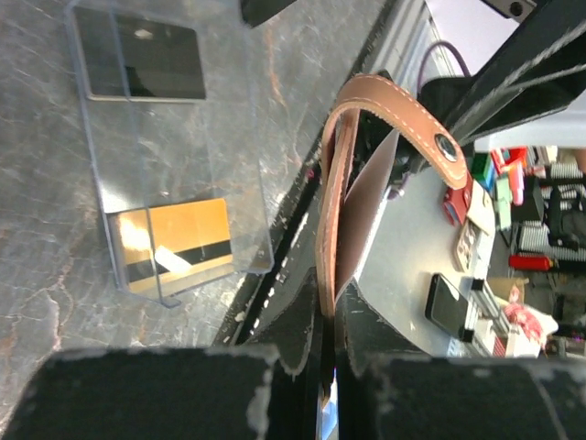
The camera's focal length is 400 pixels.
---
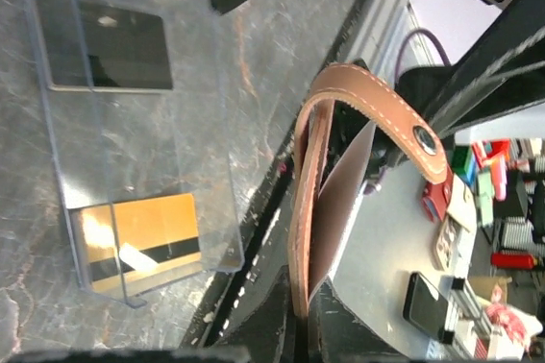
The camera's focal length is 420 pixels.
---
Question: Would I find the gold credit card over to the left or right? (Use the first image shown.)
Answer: Left.

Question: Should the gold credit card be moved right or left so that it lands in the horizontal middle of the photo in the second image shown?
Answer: Right.

